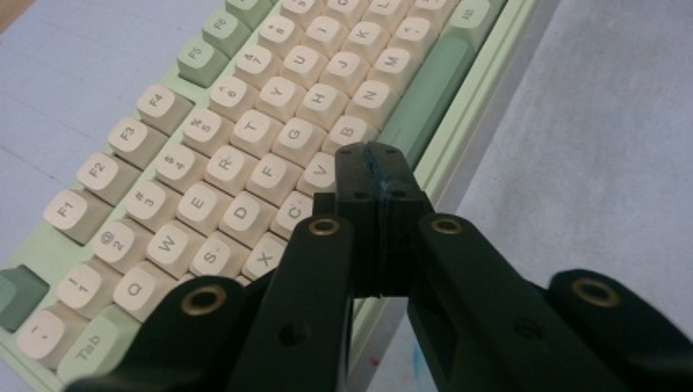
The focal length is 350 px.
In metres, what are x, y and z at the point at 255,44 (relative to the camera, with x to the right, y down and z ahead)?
(-0.042, -0.070, 0.159)

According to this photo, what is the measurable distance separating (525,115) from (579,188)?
4.0 centimetres

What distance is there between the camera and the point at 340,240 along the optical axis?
0.240ft

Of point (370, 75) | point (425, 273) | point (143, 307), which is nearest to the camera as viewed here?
point (425, 273)

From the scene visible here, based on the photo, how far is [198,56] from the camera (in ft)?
0.526

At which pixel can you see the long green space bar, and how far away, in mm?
(425, 93), 140 mm

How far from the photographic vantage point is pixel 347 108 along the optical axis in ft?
0.479

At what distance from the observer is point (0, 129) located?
0.744 ft

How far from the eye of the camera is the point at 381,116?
141 mm

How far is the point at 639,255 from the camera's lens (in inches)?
5.01

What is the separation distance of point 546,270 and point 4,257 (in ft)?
0.858

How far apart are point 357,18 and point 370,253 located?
0.125m

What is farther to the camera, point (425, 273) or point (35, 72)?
point (35, 72)

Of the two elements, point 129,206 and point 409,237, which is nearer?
point 409,237

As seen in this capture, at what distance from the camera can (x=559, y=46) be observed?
168 millimetres

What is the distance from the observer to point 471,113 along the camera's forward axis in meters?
0.142

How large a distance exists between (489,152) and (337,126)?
68 millimetres

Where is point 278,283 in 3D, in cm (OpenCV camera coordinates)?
(-1.2, 1.5, 6.2)
